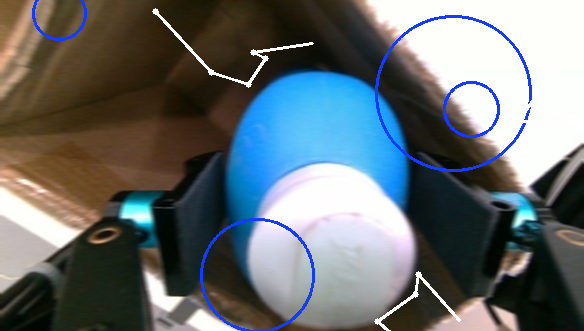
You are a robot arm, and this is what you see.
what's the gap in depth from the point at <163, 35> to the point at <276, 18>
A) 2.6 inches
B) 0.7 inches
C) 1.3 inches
A
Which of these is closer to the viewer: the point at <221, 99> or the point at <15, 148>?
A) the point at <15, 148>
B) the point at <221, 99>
A
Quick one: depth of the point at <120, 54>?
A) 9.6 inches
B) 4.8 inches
B
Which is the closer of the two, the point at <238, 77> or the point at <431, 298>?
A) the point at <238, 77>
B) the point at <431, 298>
B
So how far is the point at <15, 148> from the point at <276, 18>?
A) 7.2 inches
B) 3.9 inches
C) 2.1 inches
A
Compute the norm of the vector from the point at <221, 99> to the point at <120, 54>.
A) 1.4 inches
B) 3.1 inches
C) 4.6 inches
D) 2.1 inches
C
